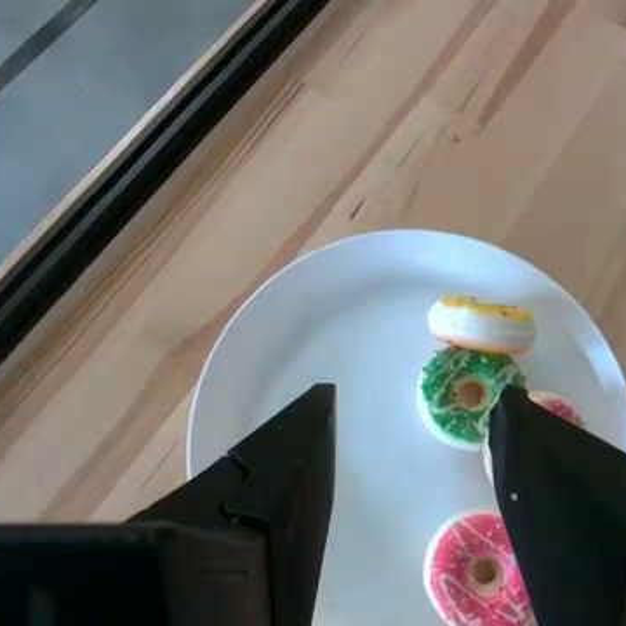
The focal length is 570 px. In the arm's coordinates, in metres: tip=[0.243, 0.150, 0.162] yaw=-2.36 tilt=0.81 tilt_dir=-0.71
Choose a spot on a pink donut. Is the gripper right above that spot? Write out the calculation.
Pink donut: pixel (473, 574)
Going straight down, the gripper lands at: (424, 521)
Gap right in the picture ≈ 0.020 m
Gap up in the picture ≈ -0.023 m
Picture right, in the arm's axes = (cos(yaw), sin(yaw)) = (cos(-2.36), sin(-2.36)) = (-0.710, -0.704)
Picture up, in the arm's axes = (-sin(yaw), cos(yaw)) = (0.704, -0.710)
Move = gap right × picture right + gap up × picture up = 0.020 × (-0.710, -0.704) + (-0.023) × (0.704, -0.710) = (-0.030, 0.002) m
Target = tip + move = (0.243, 0.150) + (-0.030, 0.002) = (0.213, 0.152) m
Distance to move = √((-0.030)² + 0.002²) = 0.030 m
Lined up (within 0.02 m)? 0.030 ≥ 0.02, so no
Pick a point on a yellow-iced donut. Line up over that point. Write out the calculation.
Yellow-iced donut: pixel (484, 327)
Going straight down, the gripper lands at: (424, 521)
Gap right in the picture ≈ 0.031 m
Gap up in the picture ≈ 0.081 m
Picture right, in the arm's axes = (cos(yaw), sin(yaw)) = (cos(-2.36), sin(-2.36)) = (-0.710, -0.704)
Picture up, in the arm's axes = (-sin(yaw), cos(yaw)) = (0.704, -0.710)
Move = gap right × picture right + gap up × picture up = 0.031 × (-0.710, -0.704) + 0.081 × (0.704, -0.710) = (0.035, -0.079) m
Target = tip + move = (0.243, 0.150) + (0.035, -0.079) = (0.278, 0.071) m
Distance to move = √(0.035² + (-0.079)²) = 0.086 m
Lined up before moving (within 0.02 m)? 0.086 ≥ 0.02, so no
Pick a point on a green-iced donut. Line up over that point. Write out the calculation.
Green-iced donut: pixel (465, 374)
Going straight down, the gripper lands at: (424, 521)
Gap right in the picture ≈ 0.022 m
Gap up in the picture ≈ 0.064 m
Picture right, in the arm's axes = (cos(yaw), sin(yaw)) = (cos(-2.36), sin(-2.36)) = (-0.710, -0.704)
Picture up, in the arm's axes = (-sin(yaw), cos(yaw)) = (0.704, -0.710)
Move = gap right × picture right + gap up × picture up = 0.022 × (-0.710, -0.704) + 0.064 × (0.704, -0.710) = (0.029, -0.061) m
Target = tip + move = (0.243, 0.150) + (0.029, -0.061) = (0.272, 0.089) m
Distance to move = √(0.029² + (-0.061)²) = 0.068 m
Lined up before moving (within 0.02 m)? 0.068 ≥ 0.02, so no
